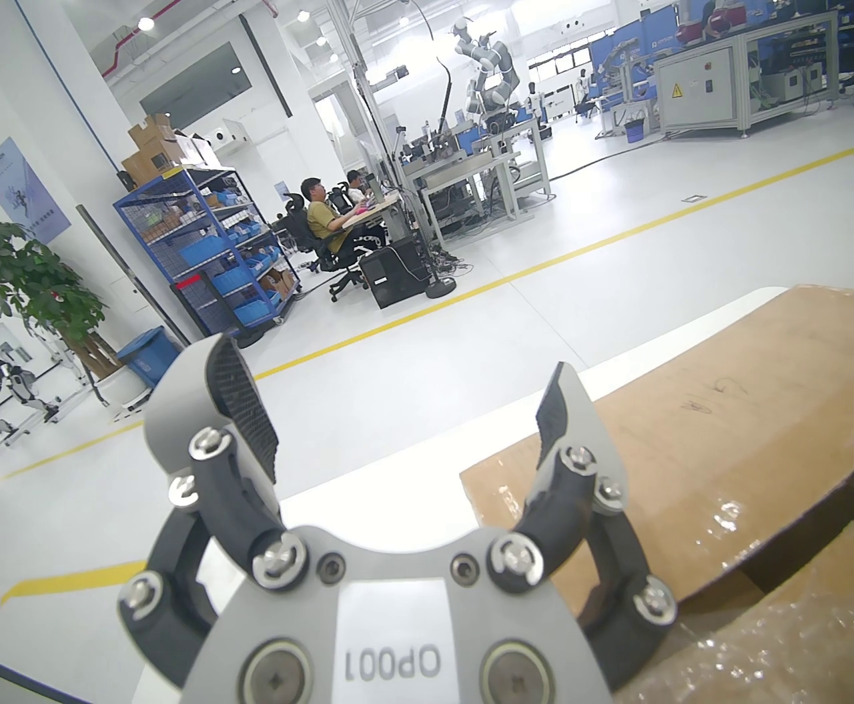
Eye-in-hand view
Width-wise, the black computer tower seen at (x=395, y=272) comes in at 47 cm.
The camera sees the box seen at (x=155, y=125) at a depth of 265 cm.
